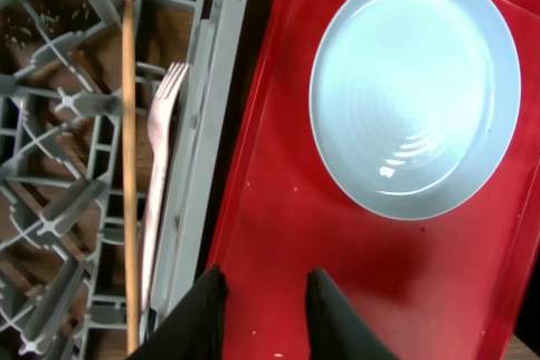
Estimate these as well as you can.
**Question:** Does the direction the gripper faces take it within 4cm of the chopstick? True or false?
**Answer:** false

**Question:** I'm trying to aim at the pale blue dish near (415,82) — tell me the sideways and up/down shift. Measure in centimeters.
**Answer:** 11.6cm to the right and 0.2cm up

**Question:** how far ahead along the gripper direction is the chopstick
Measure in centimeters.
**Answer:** about 14.0cm

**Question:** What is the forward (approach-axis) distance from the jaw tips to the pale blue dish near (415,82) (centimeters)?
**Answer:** about 21.2cm

